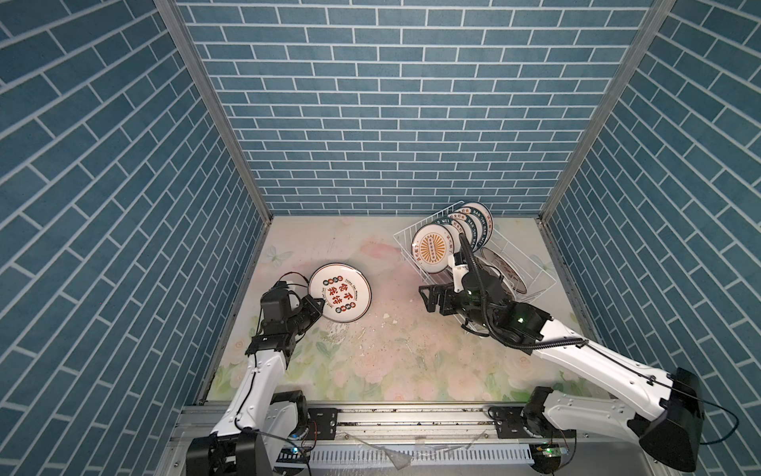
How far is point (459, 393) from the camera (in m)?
0.81
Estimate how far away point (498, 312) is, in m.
0.56
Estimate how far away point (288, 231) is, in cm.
120.2
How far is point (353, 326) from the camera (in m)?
0.93
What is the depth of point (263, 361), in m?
0.55
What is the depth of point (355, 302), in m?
0.90
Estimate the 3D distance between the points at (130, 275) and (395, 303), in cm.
68.1
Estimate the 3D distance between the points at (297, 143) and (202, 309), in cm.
60.5
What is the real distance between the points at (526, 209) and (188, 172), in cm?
121.8
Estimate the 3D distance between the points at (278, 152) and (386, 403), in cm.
88.3
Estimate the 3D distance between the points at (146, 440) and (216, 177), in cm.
70.9
